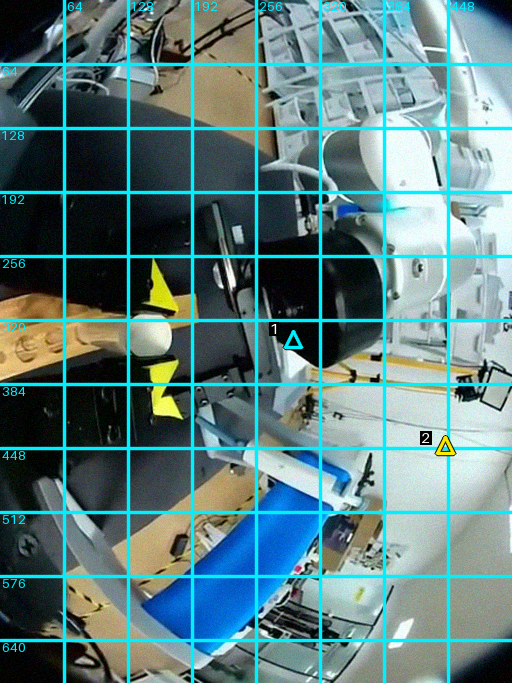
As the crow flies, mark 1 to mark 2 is 281.2 cm.
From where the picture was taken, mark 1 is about 13.4 cm away.
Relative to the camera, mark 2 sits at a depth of 183.7 cm.
